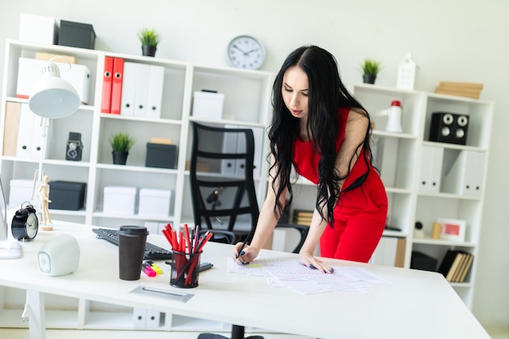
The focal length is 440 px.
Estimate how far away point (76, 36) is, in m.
2.908
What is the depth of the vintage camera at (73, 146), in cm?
297.7
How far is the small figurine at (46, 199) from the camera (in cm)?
173.9
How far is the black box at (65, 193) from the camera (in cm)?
290.0
